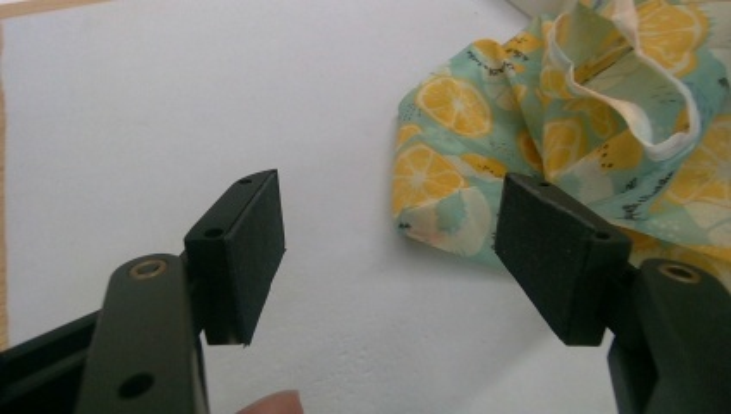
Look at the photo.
Is point (659,263) less than 6 cm away from where the picture was taken? Answer yes or no.
Answer:
No.
How far back from the lens is point (343,245)?
Answer:
19.4 cm or so.
Do you think point (528,280) or point (347,47) is closer to the camera?
Answer:
It's point (528,280).
Need to know if point (388,97) is further from the camera than point (573,319). Answer yes or no.
Answer:
Yes.
i need the depth for point (612,261)
Answer:
7.6 cm, roughly.
What is the distance between point (388,97) and point (659,263), measured point to point?
Answer:
Somewhere around 21.1 cm.
How distant is point (612,261) from point (573,319)?
Answer:
Around 1.5 cm, point to point.
